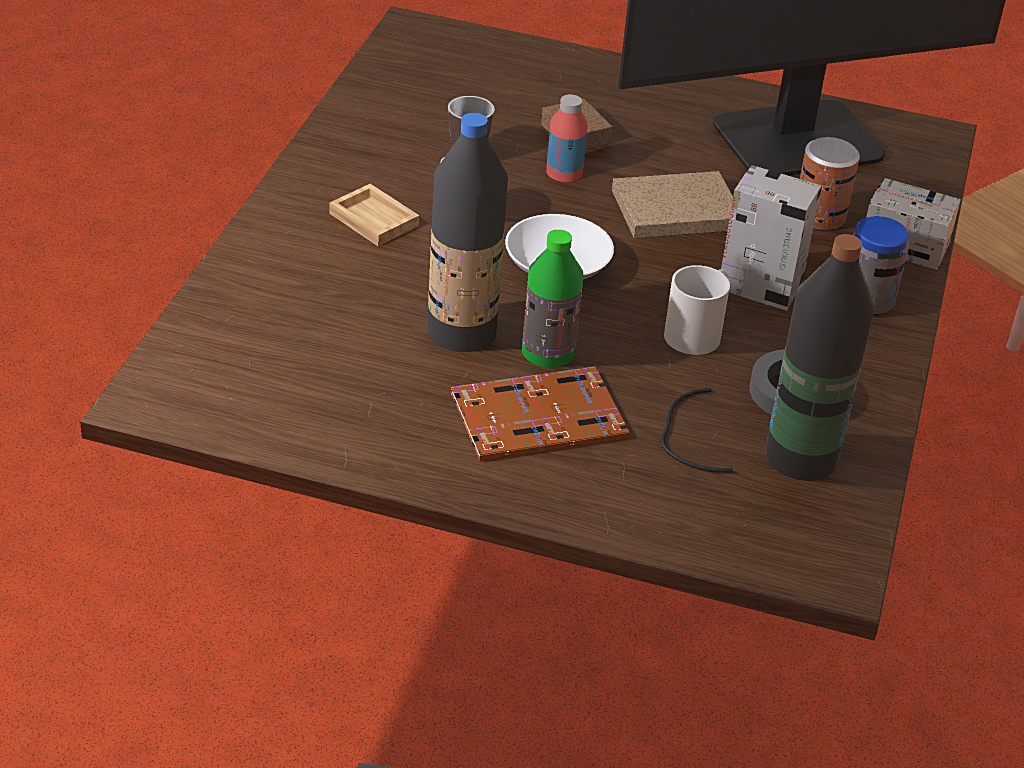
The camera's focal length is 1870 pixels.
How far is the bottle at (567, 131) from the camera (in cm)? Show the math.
True span ≈ 12.6 cm
Edge pixels: (563, 181), (571, 95)
Span in pixels = √((571 - 563)² + (181 - 95)²) = 86 px
Depth = focal length · true span / span in pixels = 1870 · 12.6 / 86 = 274.0 cm
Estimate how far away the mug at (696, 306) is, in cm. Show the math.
True span ≈ 11.2 cm
Edge pixels: (690, 353), (703, 266)
Span in pixels = √((703 - 690)² + (353 - 266)²) = 88 px
Depth = focal length · true span / span in pixels = 1870 · 11.2 / 88 = 238.0 cm
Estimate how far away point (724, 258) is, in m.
2.436
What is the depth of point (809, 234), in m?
2.418
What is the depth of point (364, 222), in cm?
250.4
